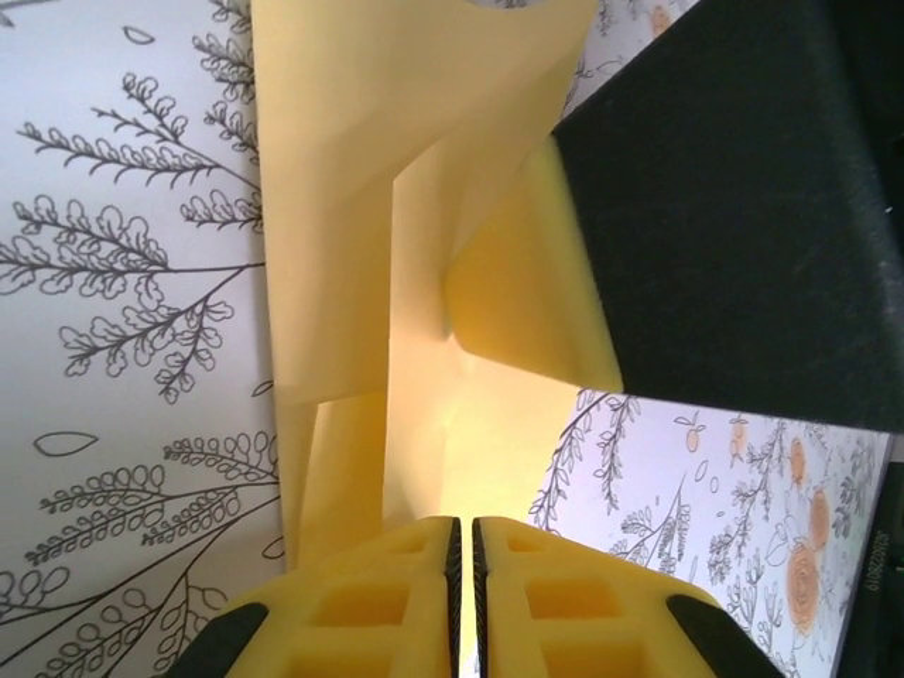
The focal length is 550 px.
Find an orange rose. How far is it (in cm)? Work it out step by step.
Pixel: (801, 564)
Edge pixels: (803, 544), (803, 633)
Size in pixels = 633 - 544 = 89 px
Real size ~ 3.8 cm
Depth = focal length * real size / size in pixels = 550 * 3.8 / 89 = 23.5 cm
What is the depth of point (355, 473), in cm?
10.3
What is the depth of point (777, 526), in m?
0.24
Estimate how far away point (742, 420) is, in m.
0.23
